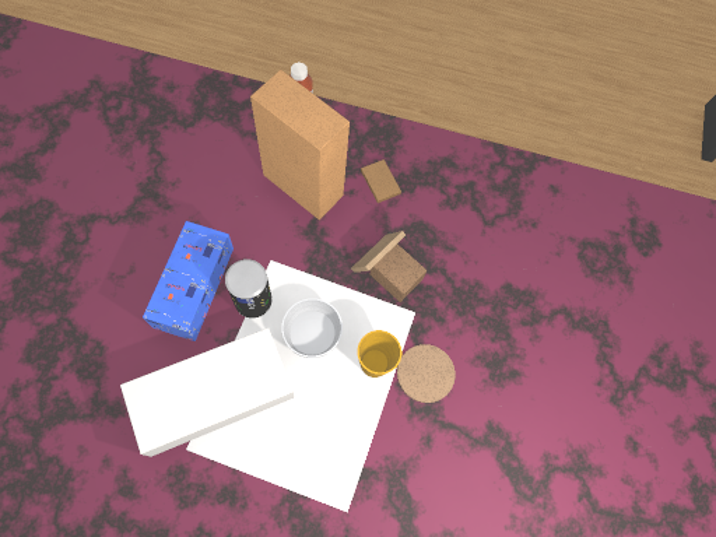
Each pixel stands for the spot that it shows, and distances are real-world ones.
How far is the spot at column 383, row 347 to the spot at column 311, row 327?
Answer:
Around 5.2 in.
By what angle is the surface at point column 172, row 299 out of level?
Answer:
Around 0°.
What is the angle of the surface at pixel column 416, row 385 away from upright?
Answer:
Around 90°.
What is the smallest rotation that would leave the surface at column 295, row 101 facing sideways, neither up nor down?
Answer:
Around 90°.
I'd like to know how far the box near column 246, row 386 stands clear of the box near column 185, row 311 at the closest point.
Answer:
Around 1.6 in.
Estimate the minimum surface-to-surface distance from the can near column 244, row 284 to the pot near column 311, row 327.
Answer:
Around 1.4 in.
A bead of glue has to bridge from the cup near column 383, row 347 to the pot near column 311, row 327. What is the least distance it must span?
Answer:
Around 1.5 in.
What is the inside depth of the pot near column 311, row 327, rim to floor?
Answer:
Around 1.4 in.
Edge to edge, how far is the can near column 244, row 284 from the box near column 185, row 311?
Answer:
Around 1.4 in.
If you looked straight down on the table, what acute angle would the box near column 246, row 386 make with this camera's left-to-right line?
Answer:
Around 23°.
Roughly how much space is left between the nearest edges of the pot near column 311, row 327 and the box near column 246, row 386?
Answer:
Around 0.7 in.
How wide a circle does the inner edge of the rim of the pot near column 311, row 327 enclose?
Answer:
Around 3.8 in.
